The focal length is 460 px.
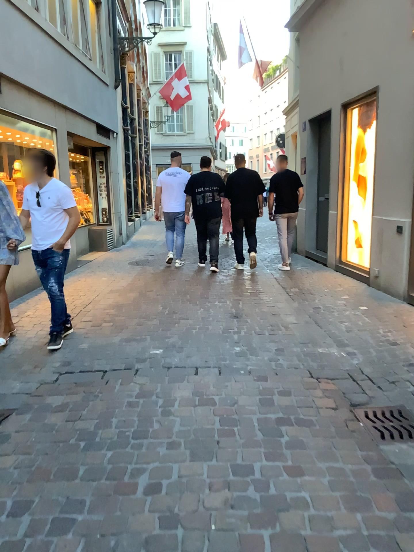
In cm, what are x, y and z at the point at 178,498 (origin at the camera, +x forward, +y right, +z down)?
(188, -11, 93)

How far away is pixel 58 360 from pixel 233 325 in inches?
65.4

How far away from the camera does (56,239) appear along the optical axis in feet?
12.8

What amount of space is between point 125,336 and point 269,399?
1731 mm

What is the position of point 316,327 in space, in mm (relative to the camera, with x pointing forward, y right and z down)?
(4363, 1049, 547)

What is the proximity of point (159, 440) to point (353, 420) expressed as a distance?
1.10 meters

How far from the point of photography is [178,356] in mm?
3627

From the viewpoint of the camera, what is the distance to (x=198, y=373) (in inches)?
128

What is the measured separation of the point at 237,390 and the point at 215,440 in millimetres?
542

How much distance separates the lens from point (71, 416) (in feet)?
8.84

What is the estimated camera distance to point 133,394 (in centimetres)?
283

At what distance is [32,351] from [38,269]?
69 cm

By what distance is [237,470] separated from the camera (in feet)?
6.88

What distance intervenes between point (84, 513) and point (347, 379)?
6.38ft

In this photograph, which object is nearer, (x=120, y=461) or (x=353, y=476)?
(x=353, y=476)

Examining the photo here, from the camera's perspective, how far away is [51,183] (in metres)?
3.91

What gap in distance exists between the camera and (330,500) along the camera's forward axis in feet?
6.08

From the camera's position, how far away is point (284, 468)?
2105 mm

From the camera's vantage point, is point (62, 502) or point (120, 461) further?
point (120, 461)

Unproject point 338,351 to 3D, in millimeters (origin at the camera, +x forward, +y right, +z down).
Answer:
(3719, 1068, 658)
